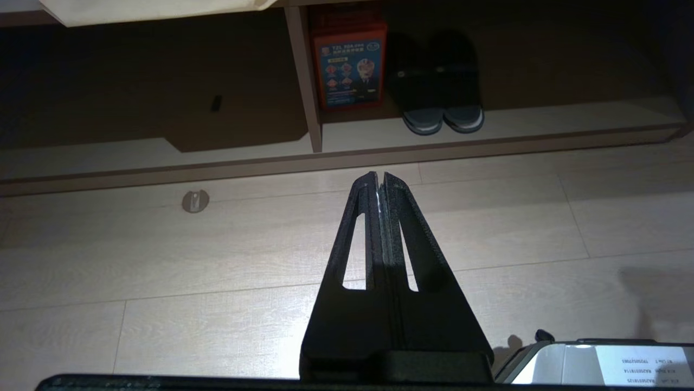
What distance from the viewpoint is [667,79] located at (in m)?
0.78

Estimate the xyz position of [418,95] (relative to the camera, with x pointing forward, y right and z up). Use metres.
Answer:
(0.750, 0.151, 0.221)

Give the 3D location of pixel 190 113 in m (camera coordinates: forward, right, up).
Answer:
(0.783, -0.351, 0.192)

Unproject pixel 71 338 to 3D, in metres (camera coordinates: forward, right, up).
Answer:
(0.672, -0.532, -0.267)

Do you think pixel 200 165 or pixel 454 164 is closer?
pixel 200 165

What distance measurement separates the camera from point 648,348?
0.41 m

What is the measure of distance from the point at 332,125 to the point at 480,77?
1.168ft

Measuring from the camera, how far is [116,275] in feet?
2.35

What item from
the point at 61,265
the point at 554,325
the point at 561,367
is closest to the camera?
the point at 561,367

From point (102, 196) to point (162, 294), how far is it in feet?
0.93

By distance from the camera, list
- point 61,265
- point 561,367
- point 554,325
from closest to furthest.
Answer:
point 561,367 → point 554,325 → point 61,265

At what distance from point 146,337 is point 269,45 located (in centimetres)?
68.8

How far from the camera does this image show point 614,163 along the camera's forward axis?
0.79 metres

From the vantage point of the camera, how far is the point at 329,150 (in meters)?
0.74

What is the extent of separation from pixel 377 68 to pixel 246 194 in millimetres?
386

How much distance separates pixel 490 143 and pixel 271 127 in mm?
474

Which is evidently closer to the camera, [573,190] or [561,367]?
[561,367]

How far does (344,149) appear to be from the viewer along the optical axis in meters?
0.74

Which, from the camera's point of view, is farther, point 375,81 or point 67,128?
point 67,128

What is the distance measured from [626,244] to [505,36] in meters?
0.54

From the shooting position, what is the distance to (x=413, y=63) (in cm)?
77.5

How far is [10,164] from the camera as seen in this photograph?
747 mm

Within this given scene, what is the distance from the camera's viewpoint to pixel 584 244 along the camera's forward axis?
28.30 inches
